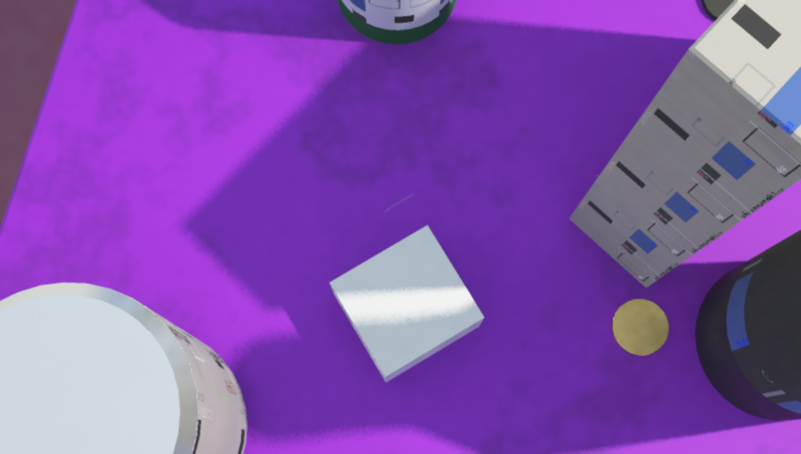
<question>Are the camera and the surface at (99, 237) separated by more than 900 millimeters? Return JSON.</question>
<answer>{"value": false}</answer>
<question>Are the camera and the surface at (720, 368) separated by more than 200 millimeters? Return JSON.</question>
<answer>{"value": true}</answer>
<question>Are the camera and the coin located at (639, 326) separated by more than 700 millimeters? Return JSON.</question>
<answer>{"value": false}</answer>
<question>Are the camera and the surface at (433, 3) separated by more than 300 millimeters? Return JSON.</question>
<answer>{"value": true}</answer>
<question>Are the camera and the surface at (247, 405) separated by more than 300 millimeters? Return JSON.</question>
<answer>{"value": true}</answer>
